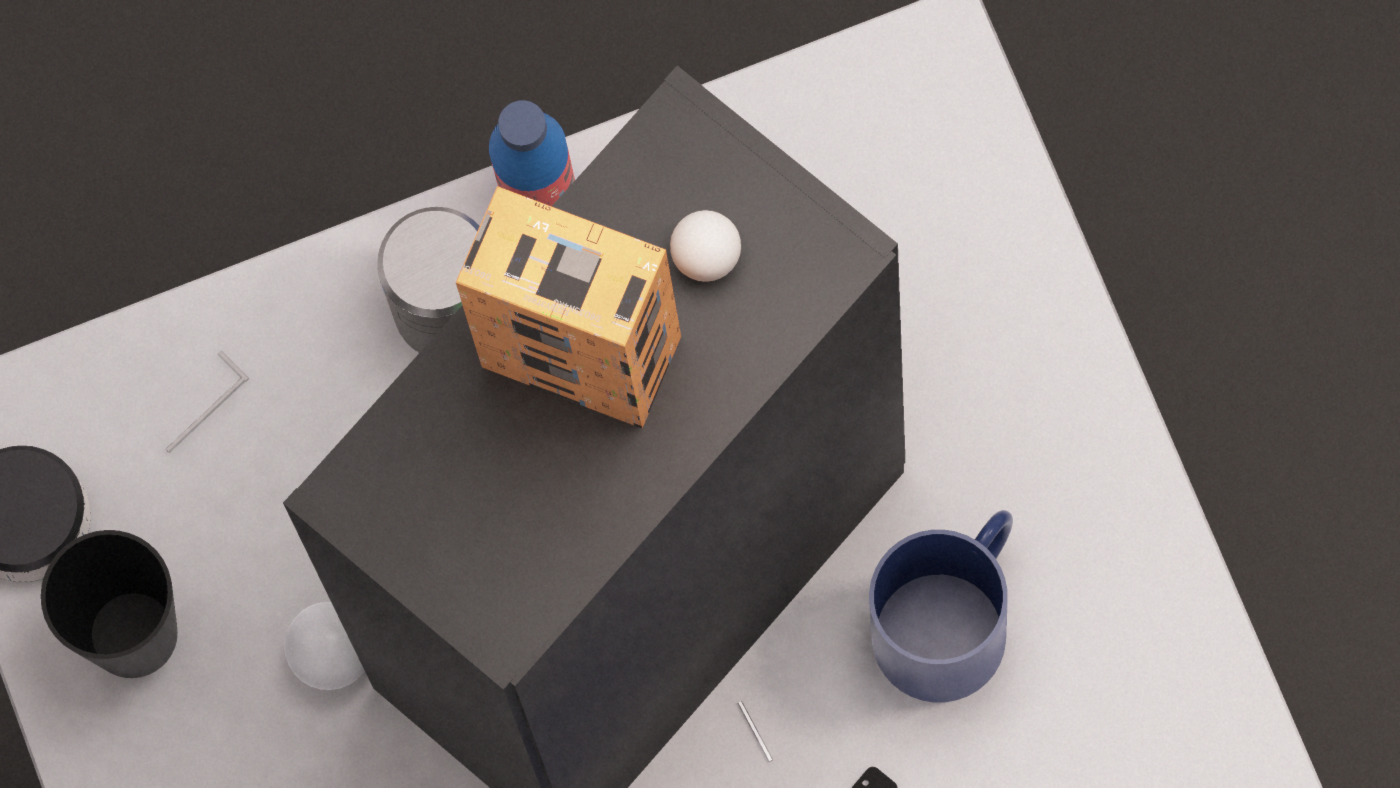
The camera is separated from the mug at pixel (941, 611) by 11.3 feet.
The distance from the camera to the ball at pixel (321, 649) exceeds that to the box at pixel (570, 306) by 1.9 feet.
In the real scene, the mug at pixel (941, 611) and point (955, 532) are separated by 0.4 feet, point to point.
Point (760, 549) sits 10.7 feet from the camera.
Looking through the camera, the bottle at pixel (530, 153) is about 11.2 feet away.
With point (559, 155) set to zero depth, point (203, 267) sits at 3.2 feet.
